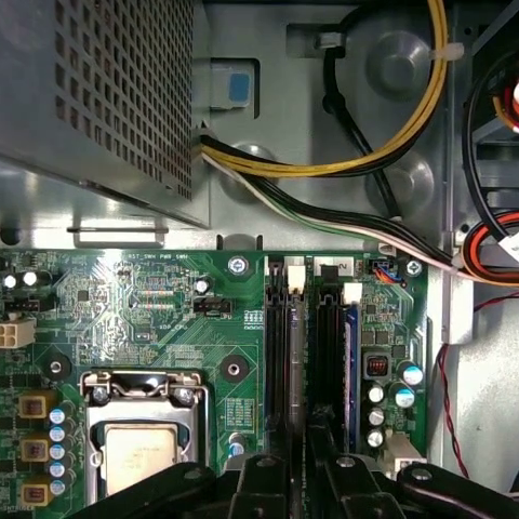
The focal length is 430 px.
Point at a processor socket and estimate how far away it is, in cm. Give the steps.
Position in the image: (142, 443)
Endpoints: (103, 460), (176, 460)
Size in pixels = 176 - 103 = 73 px
Actual size ≈ 3.0 cm
Depth = focal length * actual size / size in pixels = 430 * 3.0 / 73 = 17.7 cm
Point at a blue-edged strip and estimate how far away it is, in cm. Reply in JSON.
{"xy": [351, 357], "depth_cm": 16.2}
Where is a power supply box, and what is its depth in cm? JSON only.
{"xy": [66, 97], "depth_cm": 5.8}
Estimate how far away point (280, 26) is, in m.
0.185
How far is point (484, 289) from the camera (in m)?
0.189
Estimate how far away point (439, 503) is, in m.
0.086
